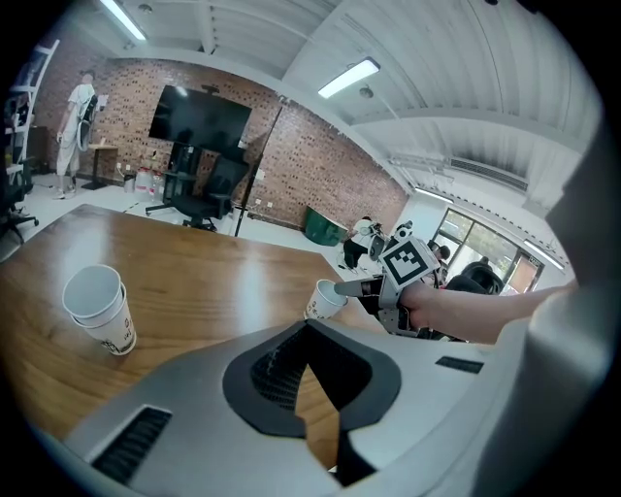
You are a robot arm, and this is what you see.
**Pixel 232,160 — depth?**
145.1 cm

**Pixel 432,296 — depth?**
16.8 cm

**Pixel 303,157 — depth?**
274.4 cm

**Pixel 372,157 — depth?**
329.7 cm

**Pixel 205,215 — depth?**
124.8 cm

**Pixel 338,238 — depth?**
330.6 cm

